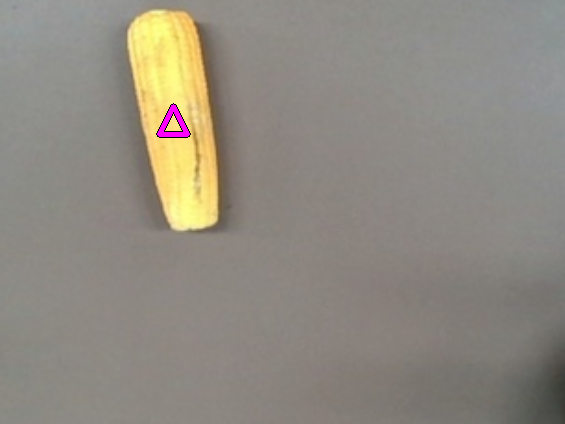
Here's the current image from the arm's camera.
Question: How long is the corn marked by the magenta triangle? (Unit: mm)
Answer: approx. 155 millimeters

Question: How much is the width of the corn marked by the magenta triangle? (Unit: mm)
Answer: approx. 48 millimeters

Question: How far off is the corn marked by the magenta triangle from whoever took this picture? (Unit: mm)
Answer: approx. 500 millimeters

